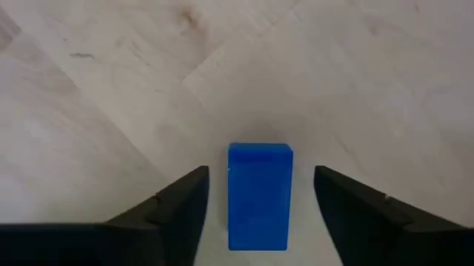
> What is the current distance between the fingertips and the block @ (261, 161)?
I estimate 0.9 in.
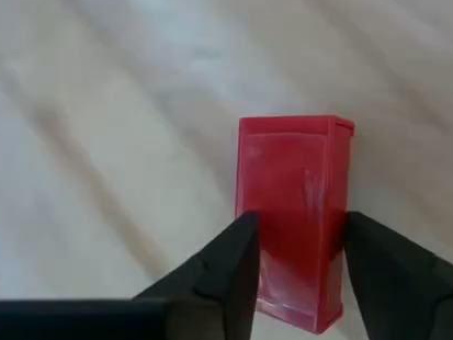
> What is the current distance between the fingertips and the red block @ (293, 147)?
I estimate 1.0 in.
